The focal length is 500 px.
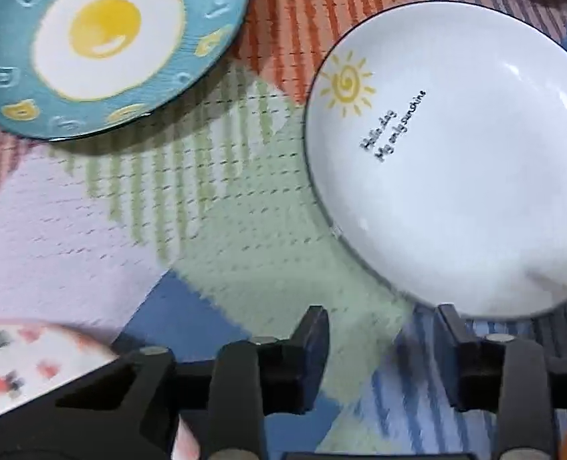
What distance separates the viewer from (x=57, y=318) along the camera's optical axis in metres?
0.260

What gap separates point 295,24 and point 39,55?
18.1cm

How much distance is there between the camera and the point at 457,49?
0.291m

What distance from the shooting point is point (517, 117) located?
285 millimetres

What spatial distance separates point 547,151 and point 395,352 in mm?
155

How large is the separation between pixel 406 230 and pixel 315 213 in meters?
0.052

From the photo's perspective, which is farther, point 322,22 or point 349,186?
point 322,22

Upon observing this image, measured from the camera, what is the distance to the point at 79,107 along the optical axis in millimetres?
287

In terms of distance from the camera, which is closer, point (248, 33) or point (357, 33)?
point (357, 33)

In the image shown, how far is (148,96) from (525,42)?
24.1 cm

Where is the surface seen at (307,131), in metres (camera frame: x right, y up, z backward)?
(0.012, 0.052, -0.259)

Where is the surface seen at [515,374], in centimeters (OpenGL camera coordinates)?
(4.1, -2.7, -8.1)

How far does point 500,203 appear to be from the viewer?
27.1cm

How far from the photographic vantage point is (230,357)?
96 mm

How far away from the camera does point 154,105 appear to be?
26.8 cm

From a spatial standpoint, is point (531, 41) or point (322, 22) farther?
point (322, 22)

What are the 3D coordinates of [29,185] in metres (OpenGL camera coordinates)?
(-0.160, 0.025, -0.281)

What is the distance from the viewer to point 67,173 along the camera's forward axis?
0.284 metres

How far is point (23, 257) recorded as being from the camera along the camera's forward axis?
10.59 inches

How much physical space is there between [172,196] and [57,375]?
4.73 inches

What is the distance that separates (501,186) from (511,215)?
18mm
